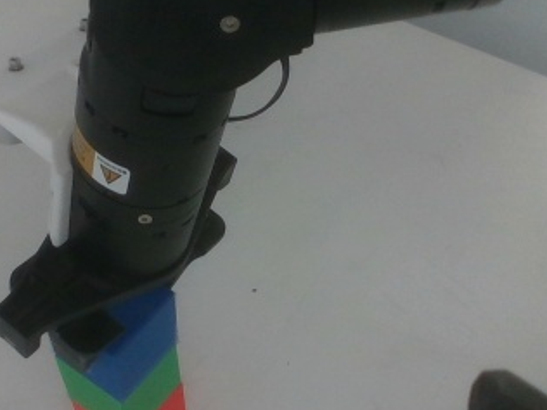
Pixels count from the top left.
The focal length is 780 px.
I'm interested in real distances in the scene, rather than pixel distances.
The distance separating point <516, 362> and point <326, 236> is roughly 0.176 m.
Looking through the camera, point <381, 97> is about 0.764 m away.
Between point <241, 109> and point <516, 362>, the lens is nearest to point <516, 362>.
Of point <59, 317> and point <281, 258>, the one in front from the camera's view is point <59, 317>.
